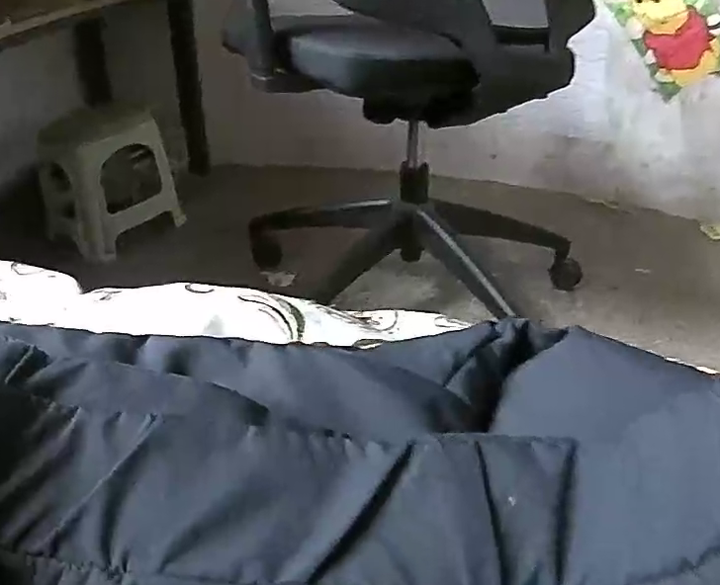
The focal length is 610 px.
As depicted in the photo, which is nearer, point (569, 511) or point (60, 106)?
point (569, 511)

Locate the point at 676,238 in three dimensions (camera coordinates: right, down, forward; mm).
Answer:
(828, -181, 1448)

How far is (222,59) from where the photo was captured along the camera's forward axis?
158.0 cm

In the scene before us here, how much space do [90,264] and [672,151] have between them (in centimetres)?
149.7

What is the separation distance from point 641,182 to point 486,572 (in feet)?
5.47

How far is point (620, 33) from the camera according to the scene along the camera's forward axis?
136.8 cm

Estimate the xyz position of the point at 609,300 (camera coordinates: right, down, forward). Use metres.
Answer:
(0.512, -0.002, 1.181)

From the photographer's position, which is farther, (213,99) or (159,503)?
(213,99)

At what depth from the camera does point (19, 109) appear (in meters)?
1.34

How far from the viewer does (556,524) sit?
5.02 inches

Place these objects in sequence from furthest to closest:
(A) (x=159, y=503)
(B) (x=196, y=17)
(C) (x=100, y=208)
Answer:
(B) (x=196, y=17) > (C) (x=100, y=208) > (A) (x=159, y=503)

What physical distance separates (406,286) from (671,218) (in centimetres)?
88.4

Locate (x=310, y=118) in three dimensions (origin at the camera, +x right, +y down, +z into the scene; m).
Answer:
(-0.130, -0.489, 1.636)

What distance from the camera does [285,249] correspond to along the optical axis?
50.97 inches

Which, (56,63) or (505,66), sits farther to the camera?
(56,63)

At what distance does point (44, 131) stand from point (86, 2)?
38.4cm

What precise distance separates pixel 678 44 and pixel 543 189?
1.899 feet

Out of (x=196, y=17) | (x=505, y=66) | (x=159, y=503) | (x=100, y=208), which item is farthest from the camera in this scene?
(x=196, y=17)

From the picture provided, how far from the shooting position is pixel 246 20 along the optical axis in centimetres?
75.3

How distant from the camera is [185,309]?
0.969 feet

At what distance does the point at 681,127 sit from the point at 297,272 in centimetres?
110.9

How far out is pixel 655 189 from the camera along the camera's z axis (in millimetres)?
1555

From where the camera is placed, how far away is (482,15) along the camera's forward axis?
2.260 ft
